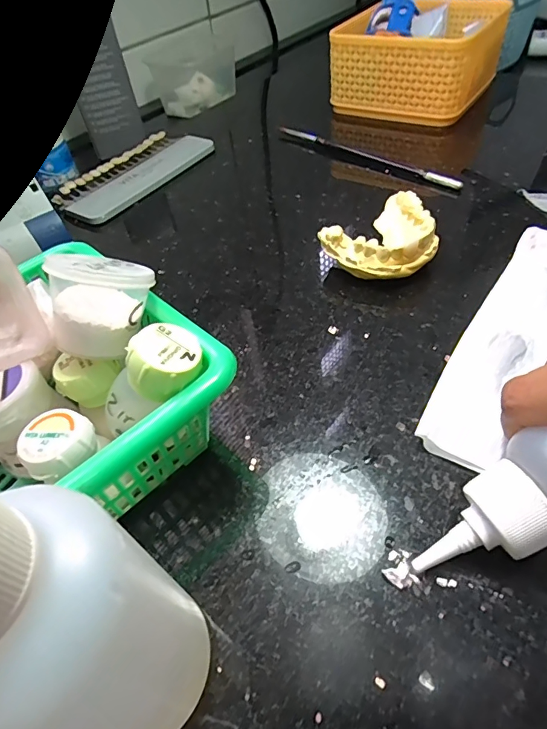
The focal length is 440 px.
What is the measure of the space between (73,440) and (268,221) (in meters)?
0.219

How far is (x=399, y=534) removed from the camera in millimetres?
164

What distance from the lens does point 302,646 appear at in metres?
0.144

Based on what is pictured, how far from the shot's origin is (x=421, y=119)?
15.43 inches

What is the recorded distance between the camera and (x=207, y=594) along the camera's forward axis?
6.20 inches

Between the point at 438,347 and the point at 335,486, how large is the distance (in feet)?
0.305

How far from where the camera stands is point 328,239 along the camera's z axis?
0.255 metres

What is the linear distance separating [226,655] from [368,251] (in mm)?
202

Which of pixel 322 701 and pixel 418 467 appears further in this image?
pixel 418 467

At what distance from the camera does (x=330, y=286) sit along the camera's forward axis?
0.262 m

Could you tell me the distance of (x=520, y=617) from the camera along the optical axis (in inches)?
5.63

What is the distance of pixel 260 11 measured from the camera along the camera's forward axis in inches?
24.86

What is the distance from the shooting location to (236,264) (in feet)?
0.940

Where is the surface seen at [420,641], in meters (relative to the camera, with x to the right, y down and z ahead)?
(0.048, 0.090, 0.142)

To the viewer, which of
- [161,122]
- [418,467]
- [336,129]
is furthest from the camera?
[161,122]

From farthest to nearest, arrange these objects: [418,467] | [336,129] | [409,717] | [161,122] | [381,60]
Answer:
[161,122], [336,129], [381,60], [418,467], [409,717]

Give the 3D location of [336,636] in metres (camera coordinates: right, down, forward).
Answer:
(0.021, 0.091, 0.145)

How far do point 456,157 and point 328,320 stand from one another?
0.275 m

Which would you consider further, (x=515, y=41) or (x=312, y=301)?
(x=515, y=41)

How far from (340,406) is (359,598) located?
0.082 metres

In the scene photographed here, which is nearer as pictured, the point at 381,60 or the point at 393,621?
the point at 393,621

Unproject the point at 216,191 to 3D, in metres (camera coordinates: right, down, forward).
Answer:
(-0.047, -0.141, 0.356)
